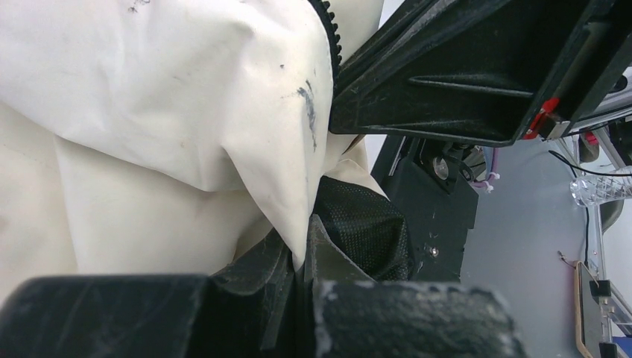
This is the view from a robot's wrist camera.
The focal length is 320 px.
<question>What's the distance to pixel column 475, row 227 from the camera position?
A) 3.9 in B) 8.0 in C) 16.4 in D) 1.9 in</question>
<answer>C)</answer>
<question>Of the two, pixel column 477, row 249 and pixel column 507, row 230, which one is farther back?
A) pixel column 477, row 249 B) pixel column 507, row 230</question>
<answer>B)</answer>
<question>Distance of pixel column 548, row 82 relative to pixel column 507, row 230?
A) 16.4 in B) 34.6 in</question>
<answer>A)</answer>
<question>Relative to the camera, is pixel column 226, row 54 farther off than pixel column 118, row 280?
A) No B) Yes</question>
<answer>B)</answer>
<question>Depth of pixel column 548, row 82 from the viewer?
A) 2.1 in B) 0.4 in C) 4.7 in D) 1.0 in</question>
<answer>C)</answer>
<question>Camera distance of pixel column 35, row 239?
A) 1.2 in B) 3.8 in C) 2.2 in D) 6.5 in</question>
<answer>D)</answer>
